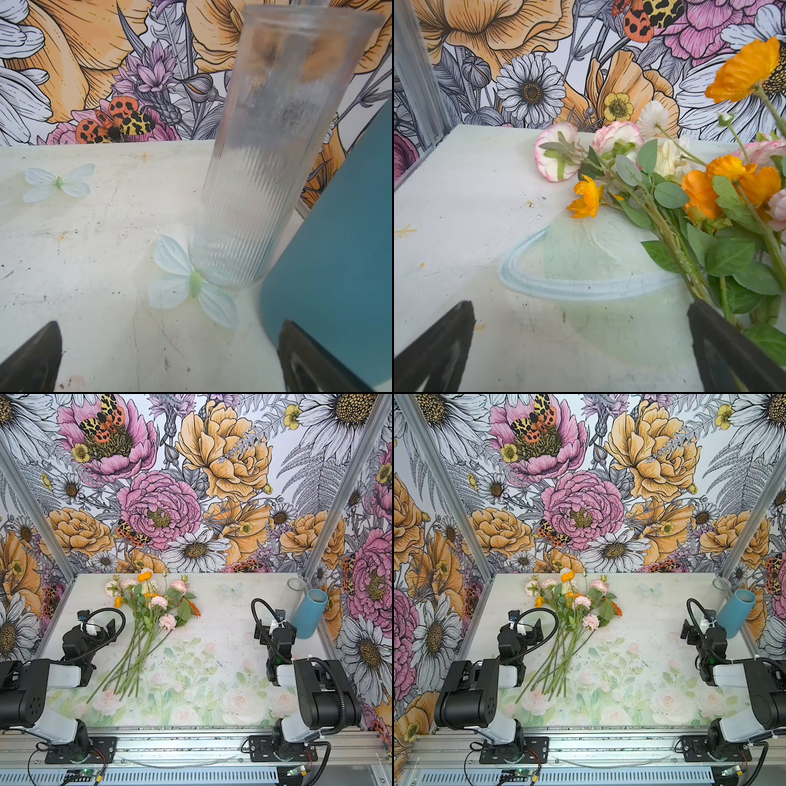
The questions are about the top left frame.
What depth would a depth sensor at the camera report for pixel (253, 344)? About 188mm
Could you check which is nearer to the camera, the blue vase at (389, 221) or pixel (157, 101)? The blue vase at (389, 221)
In the actual world, the blue vase at (389, 221) is how far from pixel (391, 313)? About 47mm
how far is pixel (253, 344) from pixel (41, 90) in real life About 450mm
